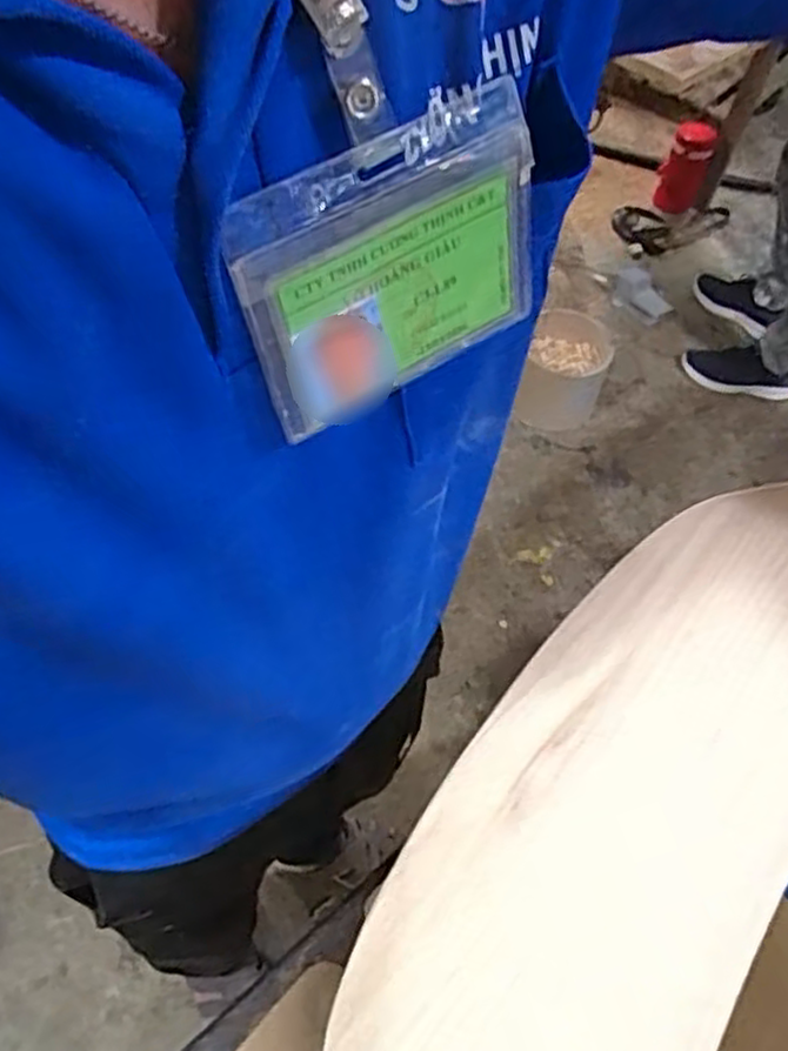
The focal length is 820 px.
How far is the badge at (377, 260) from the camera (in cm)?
25.2
